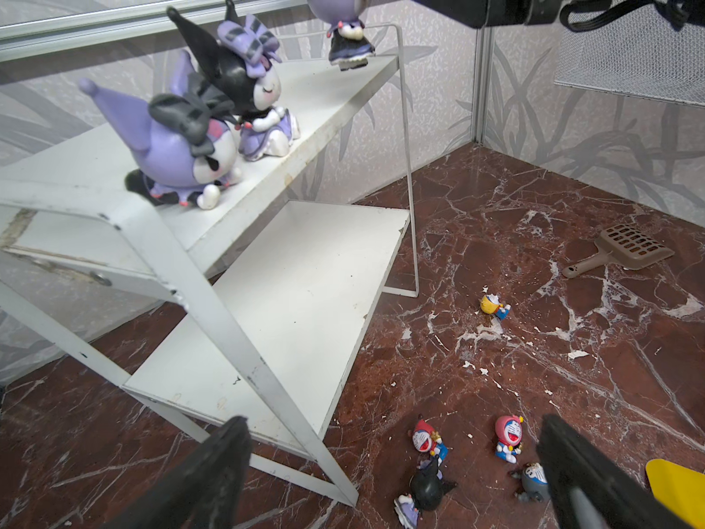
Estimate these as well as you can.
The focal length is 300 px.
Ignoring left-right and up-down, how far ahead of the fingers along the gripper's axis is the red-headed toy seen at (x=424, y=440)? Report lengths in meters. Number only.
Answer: 0.158
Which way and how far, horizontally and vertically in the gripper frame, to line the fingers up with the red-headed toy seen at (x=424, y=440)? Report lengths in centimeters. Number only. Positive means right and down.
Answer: [3.6, 23.4]
